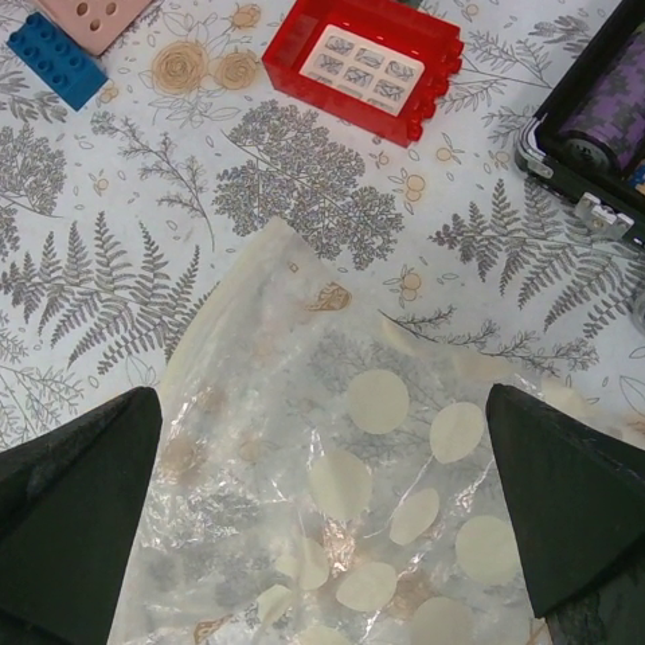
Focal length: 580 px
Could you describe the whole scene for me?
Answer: A surface printed with grey ferns, leafy sprigs and tan flowers is seen from above, with a crinkled see-through plastic piece with cream dots spread over the lower part. Along the top are a blue toy brick, a pink item with holes, an open red box and part of a black case with something purple inside. Two dark gripper fingers come in from the left and right edges.
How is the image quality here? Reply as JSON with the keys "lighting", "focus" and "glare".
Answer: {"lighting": "fairly even, moderately bright", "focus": "mostly clear, slightly soft", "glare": "shiny highlights on the plastic"}
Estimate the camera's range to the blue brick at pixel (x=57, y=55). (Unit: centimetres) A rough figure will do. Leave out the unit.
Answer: 38
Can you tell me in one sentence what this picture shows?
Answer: Two dark gripper fingers reach over a clear, crinkled plastic sheet or bag with pale dots, lying on a botanical-print surface with a few colourful objects around it.
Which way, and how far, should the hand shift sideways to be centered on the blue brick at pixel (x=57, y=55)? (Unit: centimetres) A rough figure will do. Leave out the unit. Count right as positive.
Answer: -18
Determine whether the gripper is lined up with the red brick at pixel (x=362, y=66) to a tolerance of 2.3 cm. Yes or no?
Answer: No.
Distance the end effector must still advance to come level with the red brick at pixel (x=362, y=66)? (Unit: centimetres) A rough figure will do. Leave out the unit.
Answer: 27
